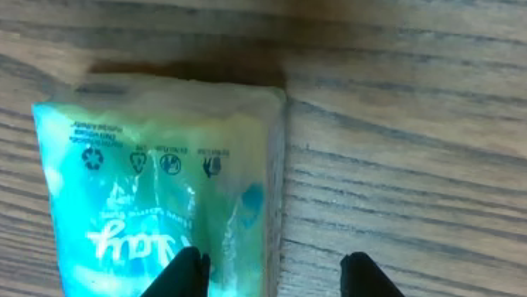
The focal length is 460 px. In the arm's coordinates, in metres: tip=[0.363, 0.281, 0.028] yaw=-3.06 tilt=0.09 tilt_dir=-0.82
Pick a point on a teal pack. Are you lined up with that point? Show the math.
Teal pack: at (164, 147)
Going straight down, the gripper lands at: (293, 191)
Gap right in the image ≈ -0.024 m
Gap up in the image ≈ 0.027 m
Image right, in the arm's axes = (cos(yaw), sin(yaw)) = (cos(-3.06), sin(-3.06)) = (-0.997, -0.082)
Image up, in the arm's axes = (-sin(yaw), cos(yaw)) = (0.082, -0.997)
Move = gap right × image right + gap up × image up = -0.024 × (-0.997, -0.082) + 0.027 × (0.082, -0.997) = (0.026, -0.025) m
Goal = tip + move = (0.363, 0.281) + (0.026, -0.025) = (0.389, 0.256) m
Distance to move = √(0.026² + (-0.025)²) = 0.036 m
Lined up (within 0.02 m)? 0.036 ≥ 0.02, so no
